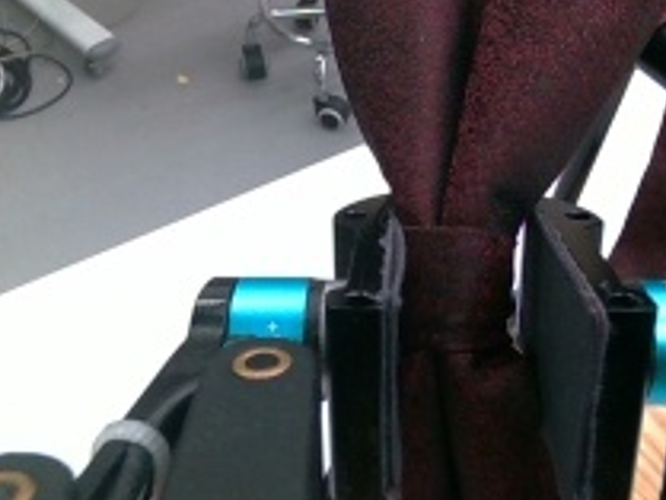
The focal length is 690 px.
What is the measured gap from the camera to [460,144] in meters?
0.086

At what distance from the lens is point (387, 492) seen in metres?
0.080

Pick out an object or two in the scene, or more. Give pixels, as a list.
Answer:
- dark maroon tie [517,17]

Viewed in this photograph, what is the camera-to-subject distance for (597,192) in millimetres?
330

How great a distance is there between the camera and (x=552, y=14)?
7.8 centimetres

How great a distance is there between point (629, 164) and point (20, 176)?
1181 millimetres

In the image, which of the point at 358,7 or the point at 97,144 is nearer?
the point at 358,7

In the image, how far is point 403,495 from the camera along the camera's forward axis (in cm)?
8.8

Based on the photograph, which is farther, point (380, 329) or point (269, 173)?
point (269, 173)

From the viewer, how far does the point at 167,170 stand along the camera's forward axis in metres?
1.284

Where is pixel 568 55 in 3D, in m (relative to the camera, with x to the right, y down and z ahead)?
(0.028, -0.023, 0.079)

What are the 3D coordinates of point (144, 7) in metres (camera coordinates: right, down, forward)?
(-0.428, -0.557, 1.609)

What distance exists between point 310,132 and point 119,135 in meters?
0.361

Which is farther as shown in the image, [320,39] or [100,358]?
[320,39]

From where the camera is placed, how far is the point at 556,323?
8.0 cm

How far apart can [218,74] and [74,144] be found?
318mm

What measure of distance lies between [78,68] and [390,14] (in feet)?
5.002

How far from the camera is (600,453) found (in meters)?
0.072
